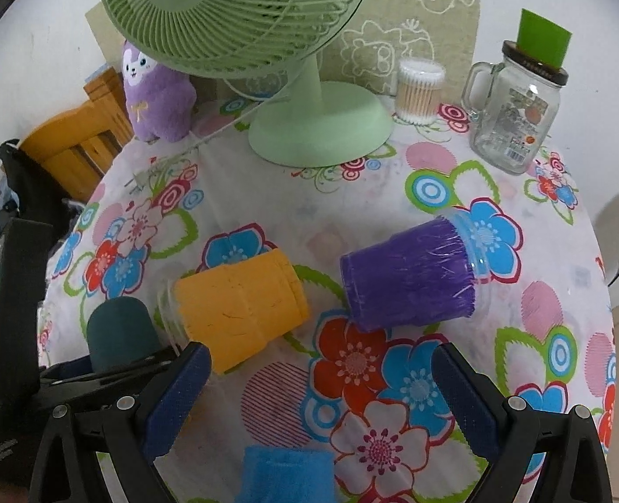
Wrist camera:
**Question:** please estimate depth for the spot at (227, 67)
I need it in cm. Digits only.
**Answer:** 17.2

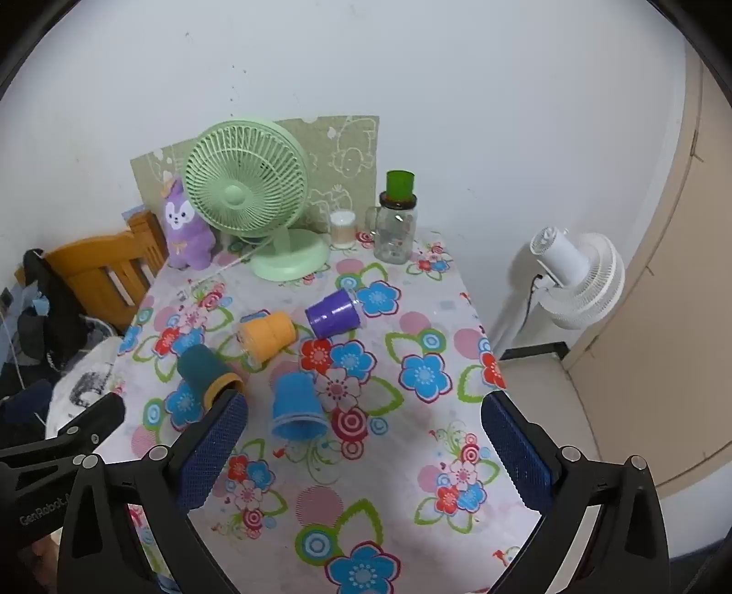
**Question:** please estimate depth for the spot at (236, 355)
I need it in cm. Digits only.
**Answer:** 42.3

